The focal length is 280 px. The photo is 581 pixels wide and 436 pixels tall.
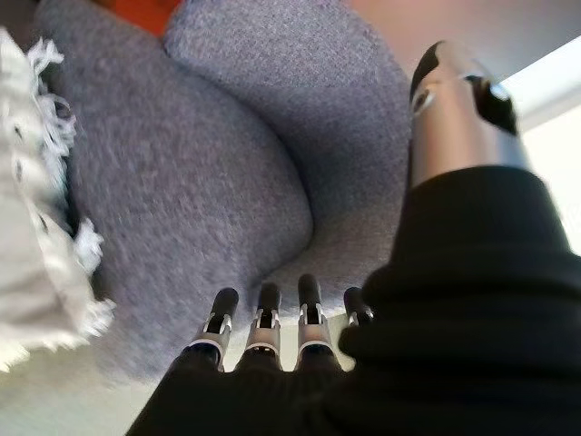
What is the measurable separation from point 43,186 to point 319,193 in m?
0.623

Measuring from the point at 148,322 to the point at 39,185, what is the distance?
21.8 cm

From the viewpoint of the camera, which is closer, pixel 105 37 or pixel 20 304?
pixel 20 304

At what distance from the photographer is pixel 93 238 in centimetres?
35.1

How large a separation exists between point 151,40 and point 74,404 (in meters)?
0.736

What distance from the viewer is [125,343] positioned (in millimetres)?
336

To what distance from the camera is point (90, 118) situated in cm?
38.4

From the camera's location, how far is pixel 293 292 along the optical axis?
0.443 metres

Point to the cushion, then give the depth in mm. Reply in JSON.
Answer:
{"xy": [37, 228], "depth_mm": 313}

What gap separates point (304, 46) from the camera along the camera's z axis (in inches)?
26.19

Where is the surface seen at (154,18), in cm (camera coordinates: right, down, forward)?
(-49.4, -75.3, 102.1)

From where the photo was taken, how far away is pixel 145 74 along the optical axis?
481 mm

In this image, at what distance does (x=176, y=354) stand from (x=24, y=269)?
7.57 inches

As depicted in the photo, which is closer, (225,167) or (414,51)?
(225,167)

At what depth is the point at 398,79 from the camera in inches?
30.19

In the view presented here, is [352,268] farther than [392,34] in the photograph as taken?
No

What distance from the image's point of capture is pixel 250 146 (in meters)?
0.662

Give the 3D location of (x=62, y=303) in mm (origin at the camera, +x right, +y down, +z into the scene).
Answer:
(-245, 88, 300)
